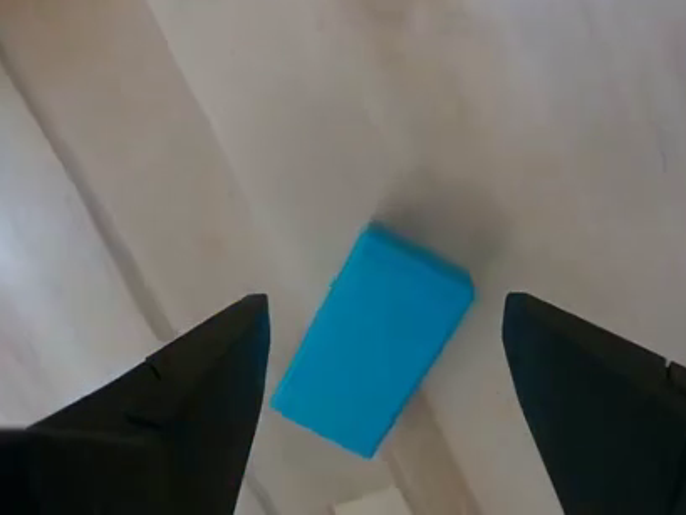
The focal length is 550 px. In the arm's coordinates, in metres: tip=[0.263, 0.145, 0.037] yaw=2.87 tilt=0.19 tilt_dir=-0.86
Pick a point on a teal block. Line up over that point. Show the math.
Teal block: pixel (374, 338)
Where the gripper would land: (400, 262)
Error right in the image ≈ -0.006 m
Error up in the image ≈ -0.022 m
Image right, in the arm's axes = (cos(yaw), sin(yaw)) = (cos(2.87), sin(2.87)) = (-0.963, 0.268)
Image up, in the arm's axes = (-sin(yaw), cos(yaw)) = (-0.268, -0.963)
Move = error right × image right + error up × image up = -0.006 × (-0.963, 0.268) + (-0.022) × (-0.268, -0.963) = (0.012, 0.020) m
Target = tip + move = (0.263, 0.145) + (0.012, 0.020) = (0.275, 0.165) m
Length of the move = √(0.012² + 0.020²) = 0.023 m
Lined up before moving (within 0.02 m)? 0.023 ≥ 0.02, so no
